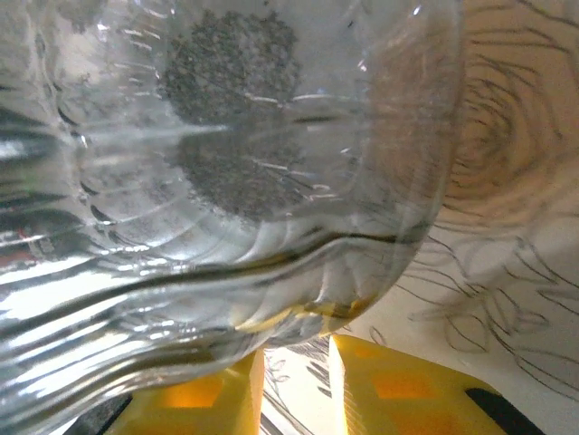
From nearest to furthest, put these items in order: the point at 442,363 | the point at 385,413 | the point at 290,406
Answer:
the point at 385,413, the point at 442,363, the point at 290,406

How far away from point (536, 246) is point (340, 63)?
50 millimetres

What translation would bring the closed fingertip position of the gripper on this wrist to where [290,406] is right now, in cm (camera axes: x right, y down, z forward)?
(-0.2, 3.0, 2.9)

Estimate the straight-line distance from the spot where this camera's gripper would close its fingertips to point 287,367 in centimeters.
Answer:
2.7

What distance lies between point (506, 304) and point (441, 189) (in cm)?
2.5

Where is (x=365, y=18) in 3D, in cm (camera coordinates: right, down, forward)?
(1.4, -3.8, 6.6)

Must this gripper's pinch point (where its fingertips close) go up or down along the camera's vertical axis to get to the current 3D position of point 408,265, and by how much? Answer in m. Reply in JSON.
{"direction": "up", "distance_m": 0.025}

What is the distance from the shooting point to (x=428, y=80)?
6.4 cm

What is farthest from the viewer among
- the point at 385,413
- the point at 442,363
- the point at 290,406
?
the point at 290,406

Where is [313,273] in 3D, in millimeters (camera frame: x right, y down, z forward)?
(5, 14, 88)

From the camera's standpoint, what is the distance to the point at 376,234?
0.079 m

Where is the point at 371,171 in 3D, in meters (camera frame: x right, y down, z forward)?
(0.017, -0.010, 0.076)

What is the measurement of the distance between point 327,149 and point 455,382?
0.053 metres

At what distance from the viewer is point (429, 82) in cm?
6.4

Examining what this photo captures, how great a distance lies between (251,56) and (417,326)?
2.88 inches

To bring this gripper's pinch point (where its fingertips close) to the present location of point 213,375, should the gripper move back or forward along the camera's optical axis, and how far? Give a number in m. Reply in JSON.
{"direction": "back", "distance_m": 0.021}

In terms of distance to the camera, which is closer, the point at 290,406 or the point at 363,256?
the point at 363,256

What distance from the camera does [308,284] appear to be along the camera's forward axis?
0.292 feet

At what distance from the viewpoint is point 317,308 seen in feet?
0.294

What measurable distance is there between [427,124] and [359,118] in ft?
0.045

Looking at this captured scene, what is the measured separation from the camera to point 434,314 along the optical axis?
7.7 cm

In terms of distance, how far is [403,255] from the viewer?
0.254 ft

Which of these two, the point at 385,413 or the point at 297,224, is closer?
the point at 385,413

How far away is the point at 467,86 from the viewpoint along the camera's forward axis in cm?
6.0

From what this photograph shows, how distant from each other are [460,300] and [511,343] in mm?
12

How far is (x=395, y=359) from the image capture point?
0.075 metres
